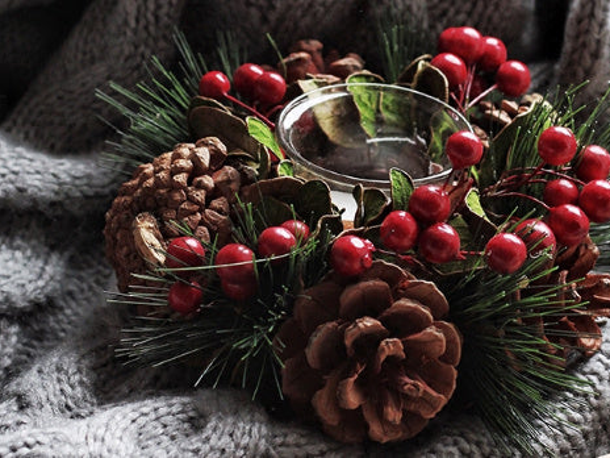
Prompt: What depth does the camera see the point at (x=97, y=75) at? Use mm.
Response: roughly 567 millimeters

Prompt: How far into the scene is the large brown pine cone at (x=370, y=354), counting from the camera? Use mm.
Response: roughly 460 millimeters

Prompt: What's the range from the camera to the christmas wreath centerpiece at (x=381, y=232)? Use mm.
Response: roughly 472 millimeters

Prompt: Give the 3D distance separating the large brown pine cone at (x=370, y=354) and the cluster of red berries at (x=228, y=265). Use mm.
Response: roughly 50 millimeters

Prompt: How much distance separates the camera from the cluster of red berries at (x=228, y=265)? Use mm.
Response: roughly 465 millimeters

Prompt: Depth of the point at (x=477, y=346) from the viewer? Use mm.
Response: roughly 481 millimeters

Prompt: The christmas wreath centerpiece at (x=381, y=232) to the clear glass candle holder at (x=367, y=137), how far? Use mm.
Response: roughly 60 millimeters

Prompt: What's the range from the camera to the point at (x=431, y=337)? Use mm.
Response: roughly 457 millimeters

